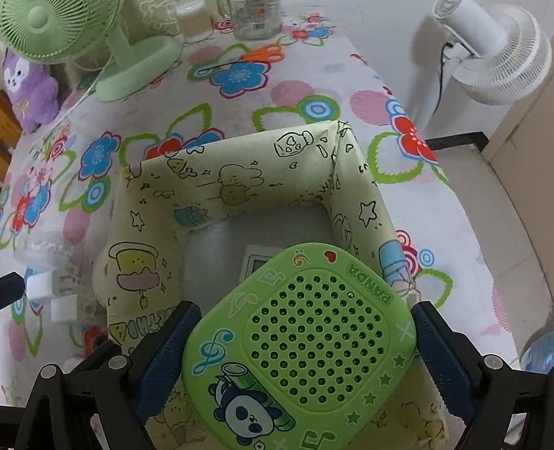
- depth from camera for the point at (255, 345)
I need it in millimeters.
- I'd say 93 mm.
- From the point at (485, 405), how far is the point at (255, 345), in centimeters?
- I get 7.8 cm.
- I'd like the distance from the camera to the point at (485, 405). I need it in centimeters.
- Roughly 4.3 cm from the viewpoint.
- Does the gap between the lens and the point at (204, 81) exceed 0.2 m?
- yes
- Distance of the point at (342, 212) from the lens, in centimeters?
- Somewhere near 17.1 cm.
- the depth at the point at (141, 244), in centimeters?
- It's 16.2 cm away.
